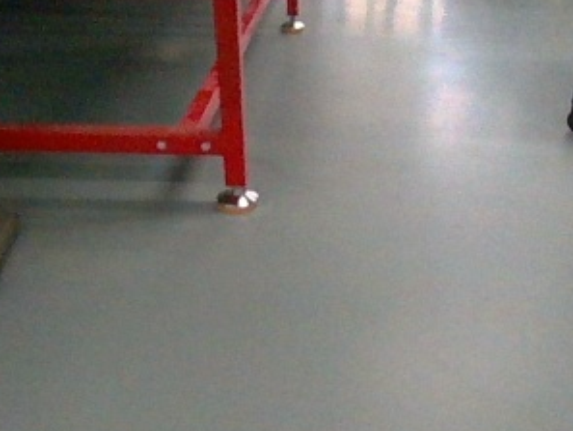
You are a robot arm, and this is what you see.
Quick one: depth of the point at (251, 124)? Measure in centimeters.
It's roughly 189.4 centimeters from the lens.

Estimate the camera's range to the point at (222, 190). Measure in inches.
The depth is 60.9 inches.

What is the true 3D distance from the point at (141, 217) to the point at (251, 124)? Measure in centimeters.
Best guess: 53.4 centimeters.

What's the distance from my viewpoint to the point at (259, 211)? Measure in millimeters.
The point at (259, 211) sits about 1469 millimeters away.

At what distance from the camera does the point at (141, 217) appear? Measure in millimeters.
The point at (141, 217) sits about 1444 millimeters away.

